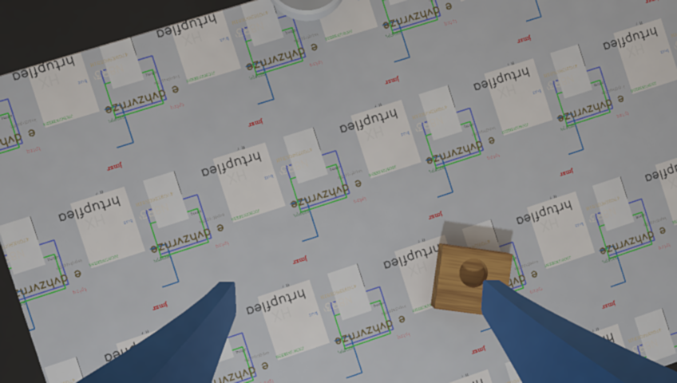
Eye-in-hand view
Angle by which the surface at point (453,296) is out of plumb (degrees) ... 90 deg
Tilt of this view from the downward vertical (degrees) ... 3 deg
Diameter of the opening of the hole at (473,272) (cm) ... 3.1 cm
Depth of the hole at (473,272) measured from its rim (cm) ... 1.0 cm
